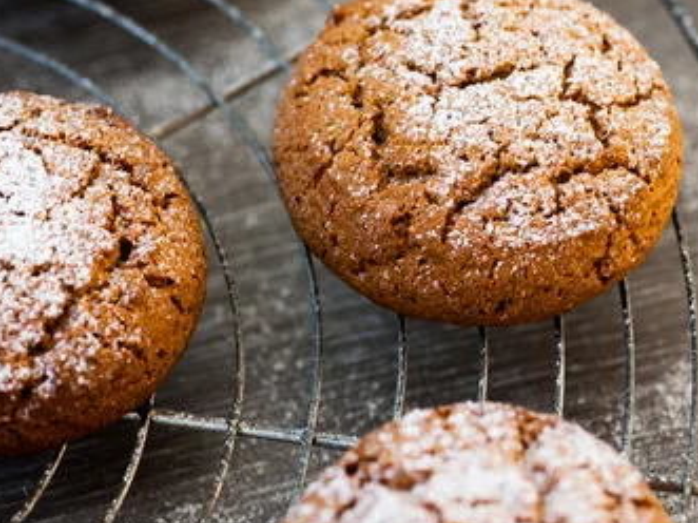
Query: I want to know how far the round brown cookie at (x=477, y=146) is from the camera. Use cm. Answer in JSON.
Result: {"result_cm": 29.3}
